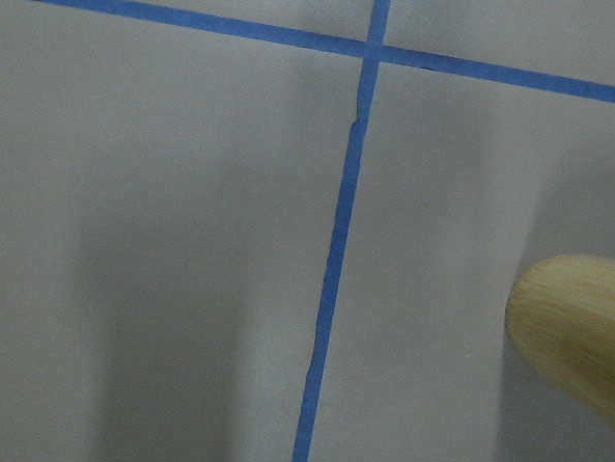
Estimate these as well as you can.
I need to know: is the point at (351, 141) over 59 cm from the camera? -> no
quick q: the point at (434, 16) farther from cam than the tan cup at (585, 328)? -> yes
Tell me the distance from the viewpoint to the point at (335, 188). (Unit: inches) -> ~11.9 in
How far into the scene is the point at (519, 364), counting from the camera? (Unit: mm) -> ~311 mm
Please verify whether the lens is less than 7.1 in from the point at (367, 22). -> no
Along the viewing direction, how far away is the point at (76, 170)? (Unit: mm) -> ~301 mm
